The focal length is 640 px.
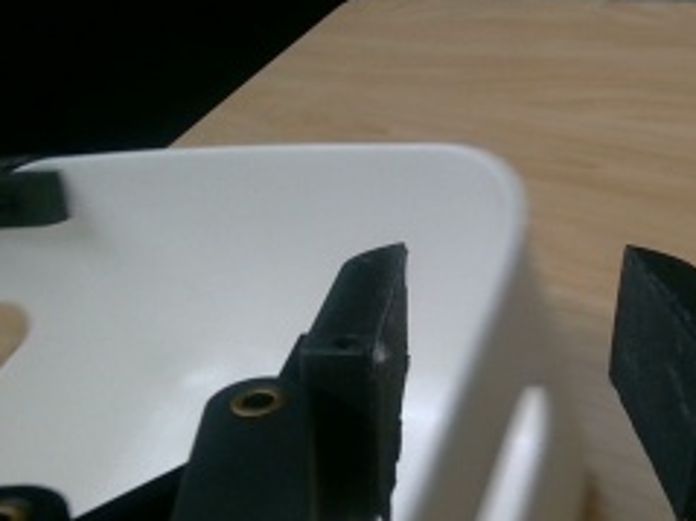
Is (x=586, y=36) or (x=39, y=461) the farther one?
(x=586, y=36)

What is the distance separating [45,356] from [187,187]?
11.9 cm

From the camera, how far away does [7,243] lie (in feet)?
0.998

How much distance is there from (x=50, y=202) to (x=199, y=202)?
2.50 inches

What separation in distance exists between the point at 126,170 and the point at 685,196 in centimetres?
27.2

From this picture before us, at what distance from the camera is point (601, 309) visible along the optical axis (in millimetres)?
291

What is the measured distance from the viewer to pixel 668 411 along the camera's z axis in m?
0.078

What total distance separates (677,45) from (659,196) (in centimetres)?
15.4

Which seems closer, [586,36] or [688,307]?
[688,307]

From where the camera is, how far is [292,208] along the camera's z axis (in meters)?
0.253

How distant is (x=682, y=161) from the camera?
0.334m

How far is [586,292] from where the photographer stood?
30.2 centimetres

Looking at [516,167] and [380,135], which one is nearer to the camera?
[516,167]

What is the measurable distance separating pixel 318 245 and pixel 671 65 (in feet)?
0.962

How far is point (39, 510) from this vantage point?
0.196 feet

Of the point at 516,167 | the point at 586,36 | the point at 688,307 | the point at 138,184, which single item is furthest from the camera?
the point at 586,36

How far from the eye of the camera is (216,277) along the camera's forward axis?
31.0 cm

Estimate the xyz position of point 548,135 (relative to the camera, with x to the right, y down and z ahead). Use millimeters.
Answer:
(132, -82, 400)

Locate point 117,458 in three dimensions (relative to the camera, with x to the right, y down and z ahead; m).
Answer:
(-0.115, 0.101, 0.343)

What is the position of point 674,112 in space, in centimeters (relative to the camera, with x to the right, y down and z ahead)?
(20.1, -9.2, 36.5)

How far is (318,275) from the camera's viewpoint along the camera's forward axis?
27.6cm

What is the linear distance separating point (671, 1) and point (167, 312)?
0.418 m

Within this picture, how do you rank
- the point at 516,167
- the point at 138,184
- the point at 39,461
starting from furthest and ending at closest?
1. the point at 516,167
2. the point at 39,461
3. the point at 138,184
